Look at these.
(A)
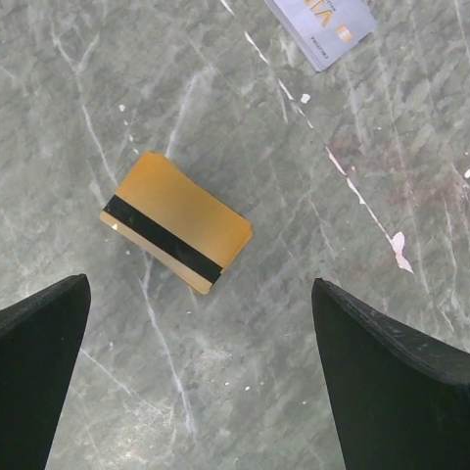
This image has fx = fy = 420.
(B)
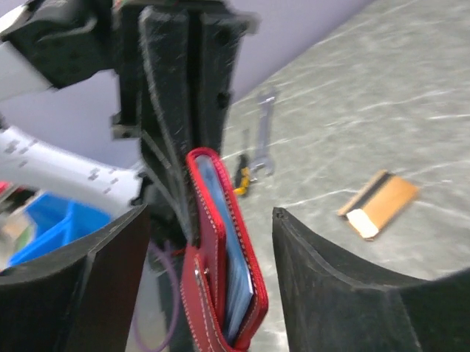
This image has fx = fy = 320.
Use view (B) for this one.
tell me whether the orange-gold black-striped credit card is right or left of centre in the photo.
right

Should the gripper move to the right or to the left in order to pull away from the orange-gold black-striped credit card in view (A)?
right

